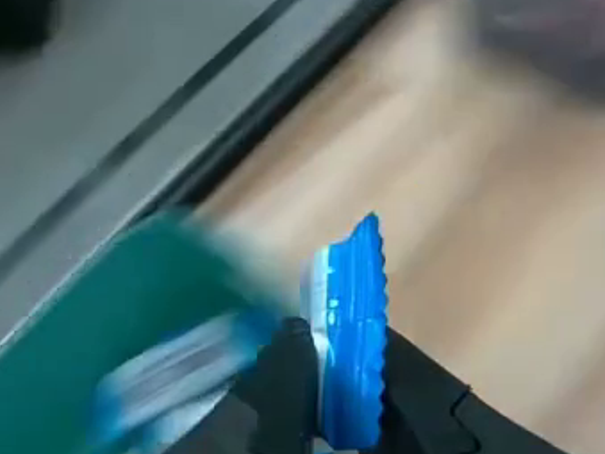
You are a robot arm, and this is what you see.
Query: Distance from camera to the blue-and-white mini bar at (350, 331): does it exceed 17 cm? Answer in JSON.
Result: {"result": false}
Query: Looking at this photo, is pixel (406, 217) farther from the camera than pixel (250, 376)? Answer in JSON.
Result: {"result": true}
Query: depth of pixel (66, 95) relative to pixel (552, 20), how much more
Measure in cm. Answer in JSON.
Result: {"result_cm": 155.8}
